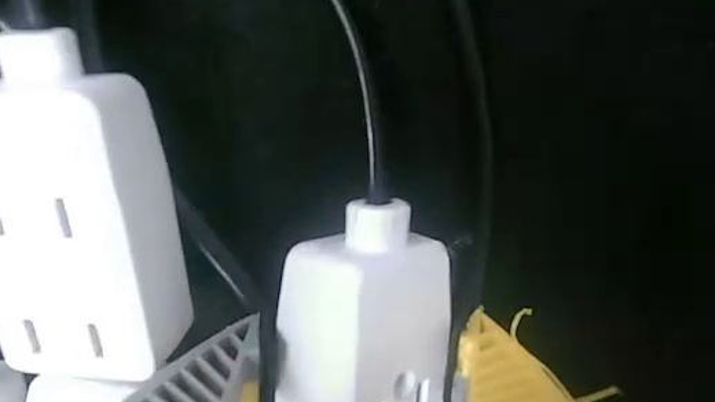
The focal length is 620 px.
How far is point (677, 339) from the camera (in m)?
0.123
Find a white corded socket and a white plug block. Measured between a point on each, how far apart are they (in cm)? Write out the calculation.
White corded socket: pixel (72, 236), depth ≈ 9.6 cm
White plug block: pixel (365, 292), depth ≈ 9.6 cm
Gap across the image ≈ 4.6 cm
Depth gap = 9.6 - 9.6 = 0.0 cm
Straight-line distance = √(gap across the image² + depth gap²) = √(4.6² + 0.0²) = 4.6 cm
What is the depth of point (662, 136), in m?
0.111
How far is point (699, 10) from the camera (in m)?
0.104
